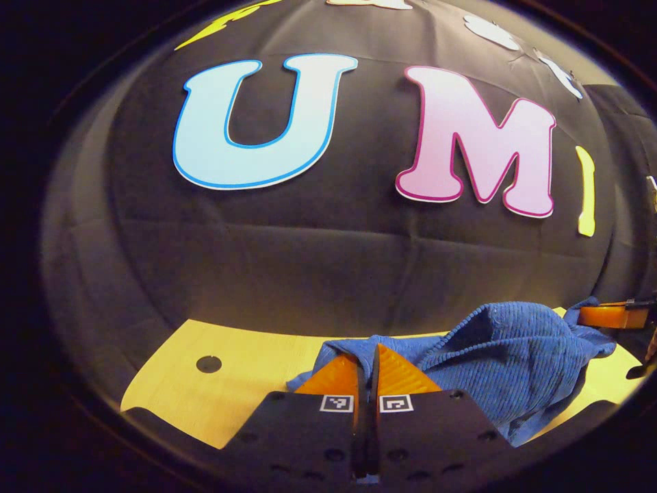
<question>From this vantage point, how far off is the surface at (x=213, y=274)?</question>
<answer>39.1cm</answer>
<question>How far is the surface at (x=329, y=293) from the surface at (x=268, y=216)?</question>
<answer>18.8cm</answer>
<question>Range to the surface at (x=365, y=116)?</question>
<answer>28.8cm</answer>
<question>Find the distance between the surface at (x=531, y=152) and the surface at (x=365, y=116).</question>
<answer>36.1cm</answer>
<question>Does the surface at (x=370, y=313) appear deeper in the image than the surface at (x=268, y=216)? Reply YES or NO.</question>
<answer>YES</answer>
<question>If you measured straight from the surface at (x=370, y=313) to the surface at (x=213, y=274) with a ruler, what would you get?</question>
<answer>32.4cm</answer>
